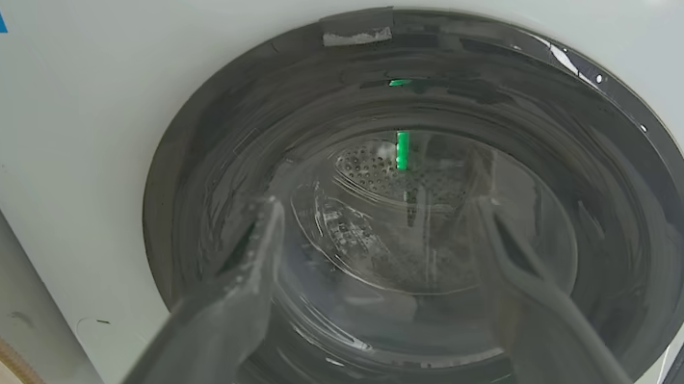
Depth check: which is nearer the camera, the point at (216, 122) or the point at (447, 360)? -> point at (216, 122)
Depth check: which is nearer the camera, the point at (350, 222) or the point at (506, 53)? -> point at (506, 53)
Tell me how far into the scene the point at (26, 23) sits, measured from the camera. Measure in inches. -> 16
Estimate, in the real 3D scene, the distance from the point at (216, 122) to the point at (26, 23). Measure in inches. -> 7
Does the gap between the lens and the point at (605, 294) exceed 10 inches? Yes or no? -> Yes
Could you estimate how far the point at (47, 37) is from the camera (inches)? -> 16
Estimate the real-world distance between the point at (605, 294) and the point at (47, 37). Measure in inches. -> 21
